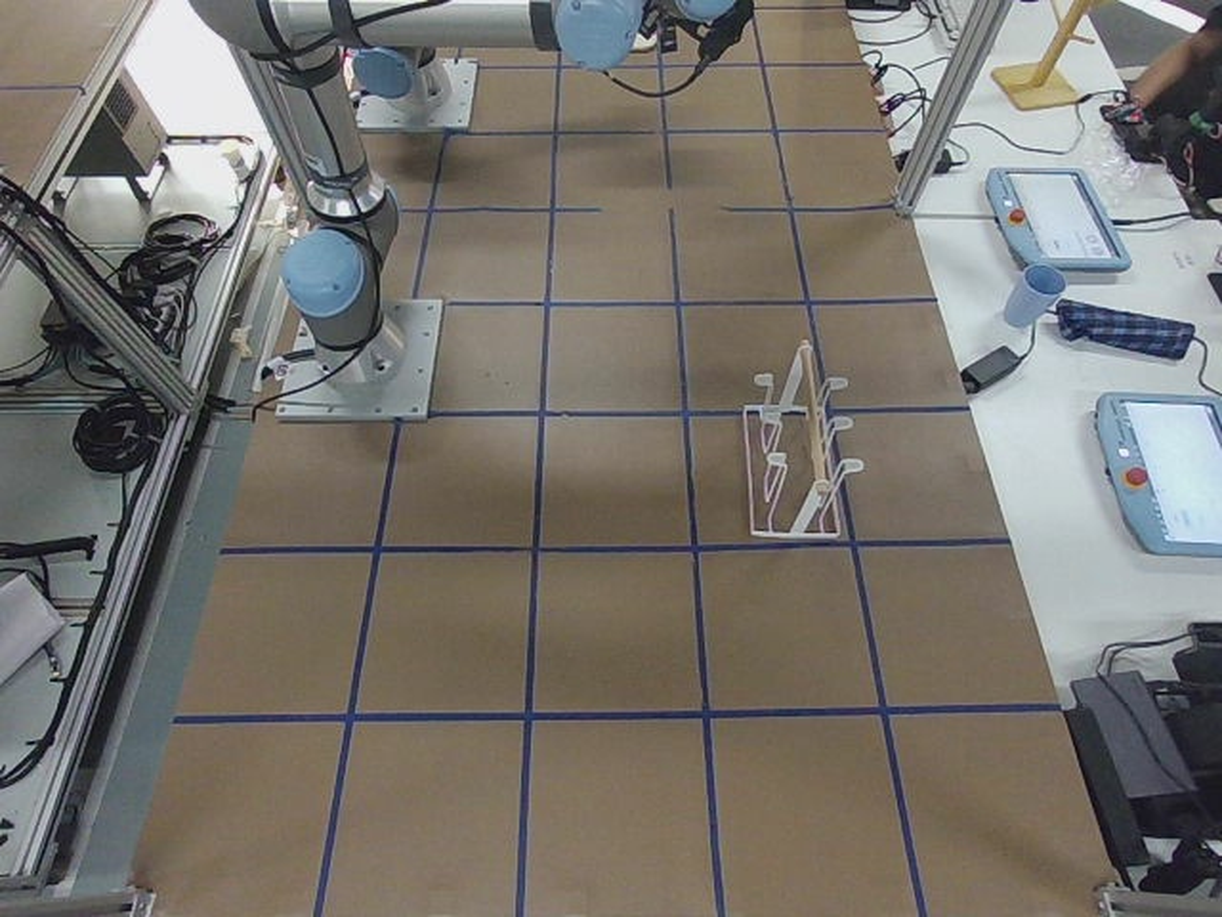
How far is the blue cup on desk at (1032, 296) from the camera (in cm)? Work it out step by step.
Endpoints: (1012, 326), (1051, 267)
Actual span ≈ 12.8 cm
Span in the image = √((1051 − 1012)² + (326 − 267)²) = 71 px
Focal length ≈ 700 px
Distance = focal length × actual span / span in the image = 700 × 12.8 / 71 = 126.2 cm
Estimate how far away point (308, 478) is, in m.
1.124
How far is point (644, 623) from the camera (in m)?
1.007
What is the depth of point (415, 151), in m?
1.506
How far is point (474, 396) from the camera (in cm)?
120.2
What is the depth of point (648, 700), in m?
0.956
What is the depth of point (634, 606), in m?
1.021
